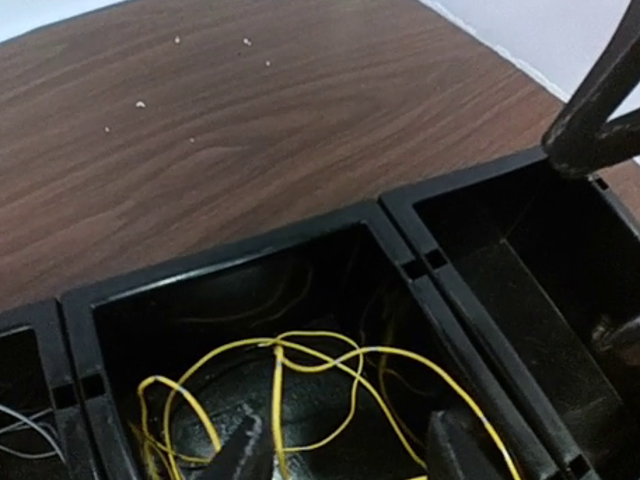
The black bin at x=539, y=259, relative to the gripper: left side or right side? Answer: Right.
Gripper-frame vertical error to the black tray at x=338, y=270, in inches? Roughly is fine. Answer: Down by 1 in.
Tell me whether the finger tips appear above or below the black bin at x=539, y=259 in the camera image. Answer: Below.
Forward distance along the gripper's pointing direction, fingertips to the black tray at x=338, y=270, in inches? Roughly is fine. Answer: 4 in.
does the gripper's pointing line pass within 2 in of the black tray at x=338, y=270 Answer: Yes.
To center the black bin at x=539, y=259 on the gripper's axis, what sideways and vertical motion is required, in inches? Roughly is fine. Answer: Right by 4 in, then down by 2 in.
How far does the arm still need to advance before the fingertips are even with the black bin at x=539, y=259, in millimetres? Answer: 156 mm.
